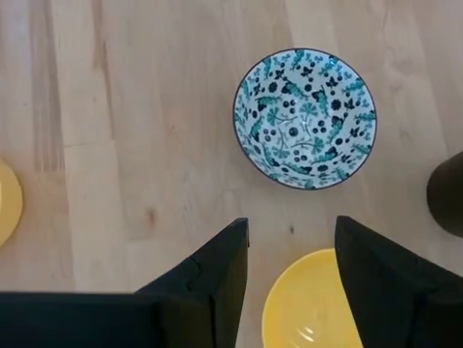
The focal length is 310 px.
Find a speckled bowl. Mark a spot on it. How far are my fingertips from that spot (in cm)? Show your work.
Where the fingertips would meet: at (289, 229), depth ≈ 10.9 cm
Speckled bowl: at (305, 118), depth ≈ 30.2 cm
Ahead = object depth - fingertip depth = 30.2 - 10.9 = 19.3 cm
Right of the fingertips ≈ 3.4 cm
Down from the fingertips ≈ -7.4 cm
Straight-line distance = √(ahead² + right² + down²) = √(19.3² + 3.4² + (-7.4)²) = 20.9 cm
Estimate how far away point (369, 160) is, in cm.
31.2
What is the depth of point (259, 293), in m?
0.285
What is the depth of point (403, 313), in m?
0.063
